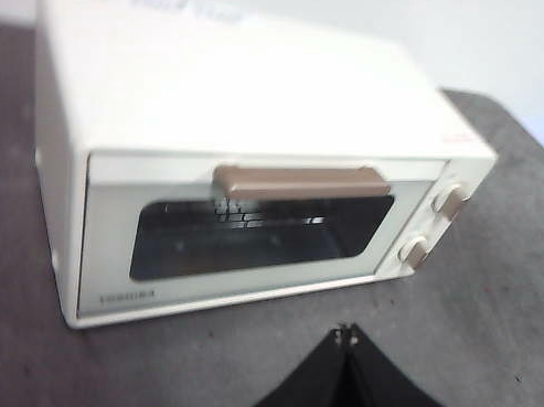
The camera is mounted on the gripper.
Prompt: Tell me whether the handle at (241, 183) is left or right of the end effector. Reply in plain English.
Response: It's left for the handle at (241, 183).

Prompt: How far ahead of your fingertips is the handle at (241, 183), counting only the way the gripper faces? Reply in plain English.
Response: 21.0 centimeters or so.

